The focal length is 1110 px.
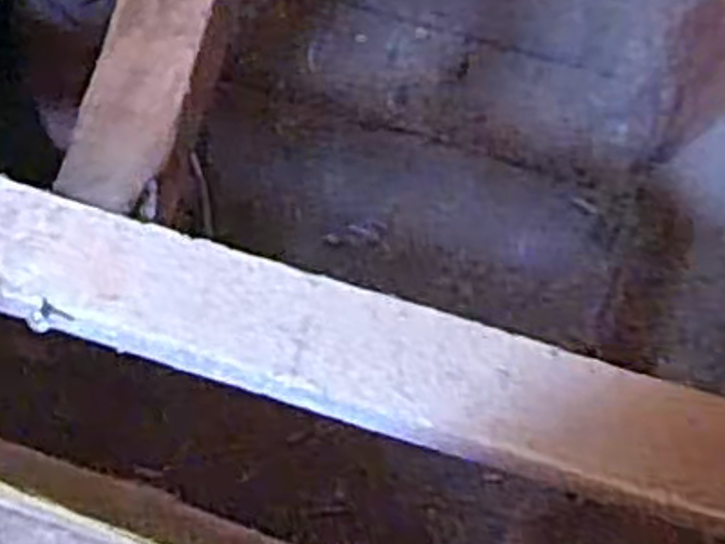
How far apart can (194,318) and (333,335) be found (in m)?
0.042

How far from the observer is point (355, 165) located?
2.683ft

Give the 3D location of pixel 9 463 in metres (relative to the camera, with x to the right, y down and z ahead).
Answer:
(-0.107, 0.060, 0.332)

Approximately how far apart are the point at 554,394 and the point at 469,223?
1.525 feet

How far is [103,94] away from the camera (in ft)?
1.154

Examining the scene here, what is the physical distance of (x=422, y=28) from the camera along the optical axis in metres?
0.862

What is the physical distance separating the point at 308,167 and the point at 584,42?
0.225 m

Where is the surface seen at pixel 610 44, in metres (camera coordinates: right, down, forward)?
(0.169, -0.167, 0.874)

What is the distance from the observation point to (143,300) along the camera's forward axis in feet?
1.109

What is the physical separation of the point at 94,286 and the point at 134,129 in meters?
0.053

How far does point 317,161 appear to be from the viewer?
815 millimetres

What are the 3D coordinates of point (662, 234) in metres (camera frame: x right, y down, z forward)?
(0.185, -0.028, 0.810)

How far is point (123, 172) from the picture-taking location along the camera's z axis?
1.129 ft

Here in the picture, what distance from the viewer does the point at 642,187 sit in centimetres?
82.6

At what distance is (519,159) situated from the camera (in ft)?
2.730

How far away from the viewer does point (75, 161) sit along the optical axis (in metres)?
0.344
